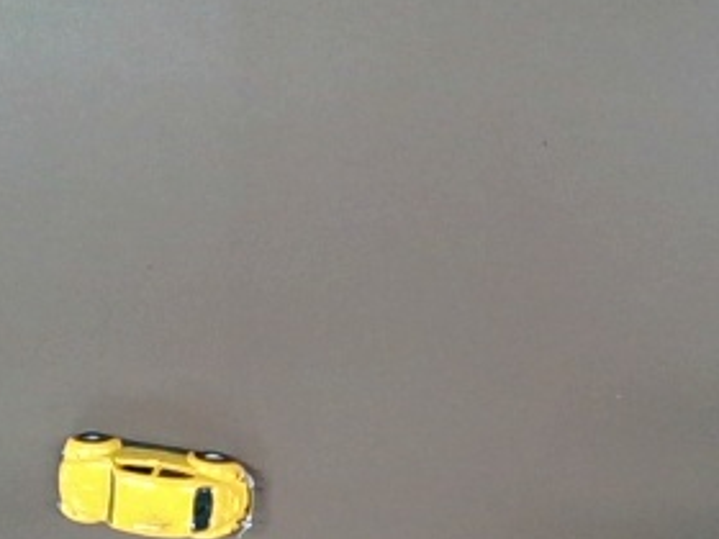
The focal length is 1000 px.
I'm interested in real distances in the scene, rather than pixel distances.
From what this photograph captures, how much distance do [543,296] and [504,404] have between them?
62 mm

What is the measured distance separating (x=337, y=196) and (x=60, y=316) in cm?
16.5

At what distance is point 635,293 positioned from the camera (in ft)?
1.70

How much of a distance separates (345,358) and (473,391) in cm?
7.1

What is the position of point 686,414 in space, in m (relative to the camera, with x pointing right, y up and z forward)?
(0.175, -0.078, 0.524)

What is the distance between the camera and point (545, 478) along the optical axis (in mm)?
534

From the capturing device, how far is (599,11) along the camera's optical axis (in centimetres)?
50.2

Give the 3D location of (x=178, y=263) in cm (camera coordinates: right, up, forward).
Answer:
(-9.6, 0.3, 53.4)

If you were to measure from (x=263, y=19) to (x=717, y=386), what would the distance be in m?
0.30

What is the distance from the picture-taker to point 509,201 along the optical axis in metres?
0.52

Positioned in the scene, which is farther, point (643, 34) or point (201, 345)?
point (201, 345)

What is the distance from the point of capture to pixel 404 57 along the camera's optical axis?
51.1cm

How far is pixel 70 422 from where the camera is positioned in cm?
55.0

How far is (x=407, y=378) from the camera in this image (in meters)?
0.53

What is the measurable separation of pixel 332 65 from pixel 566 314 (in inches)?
6.95

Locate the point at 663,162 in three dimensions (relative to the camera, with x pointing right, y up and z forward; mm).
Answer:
(155, 54, 509)

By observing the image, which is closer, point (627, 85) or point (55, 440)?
point (627, 85)

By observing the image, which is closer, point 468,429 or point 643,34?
point 643,34

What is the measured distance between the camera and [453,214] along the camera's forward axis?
52.0 cm

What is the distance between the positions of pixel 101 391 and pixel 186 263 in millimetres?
87

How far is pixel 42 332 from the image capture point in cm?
54.4
